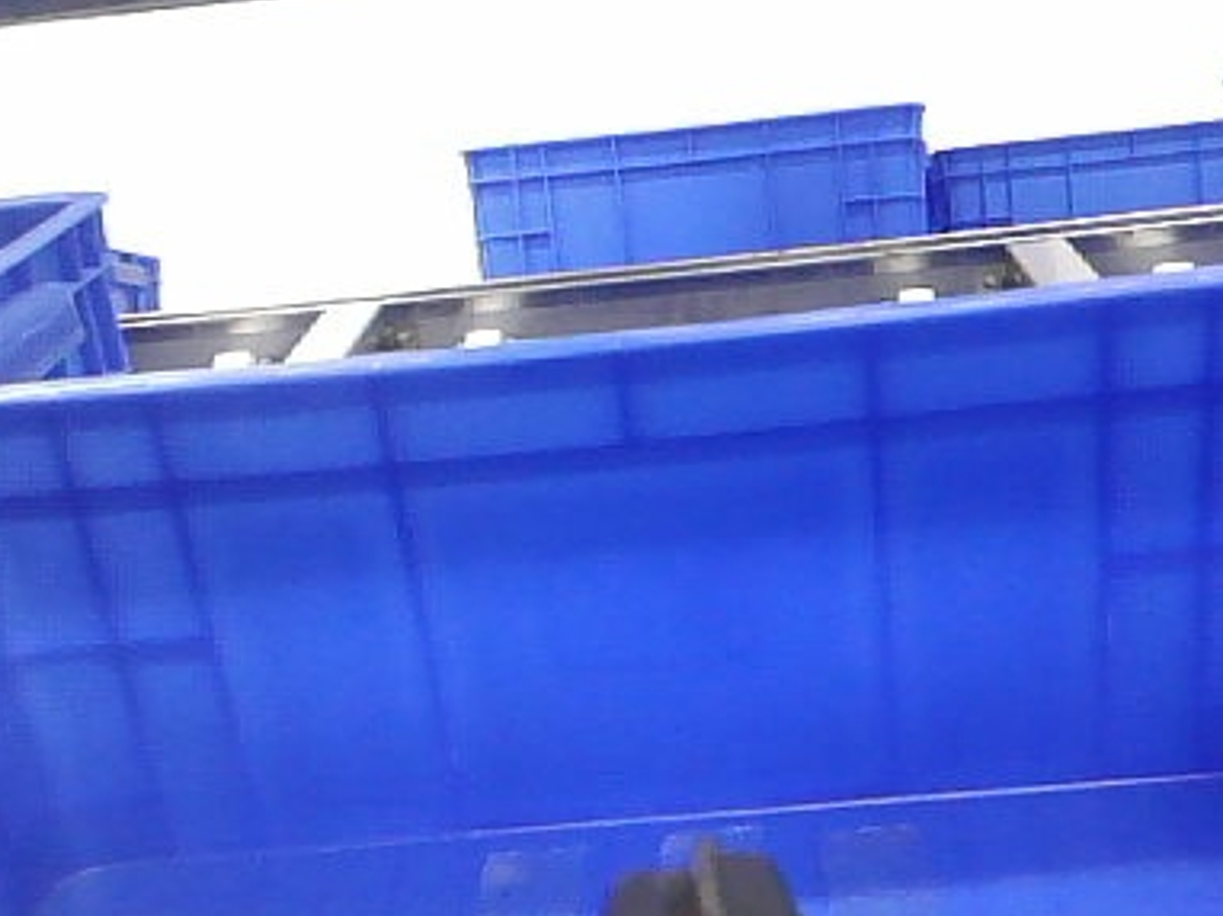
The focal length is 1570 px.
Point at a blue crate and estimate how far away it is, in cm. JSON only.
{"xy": [798, 180], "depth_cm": 150.3}
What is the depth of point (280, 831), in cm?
50.8
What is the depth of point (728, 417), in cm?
44.8
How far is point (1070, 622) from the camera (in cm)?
47.4
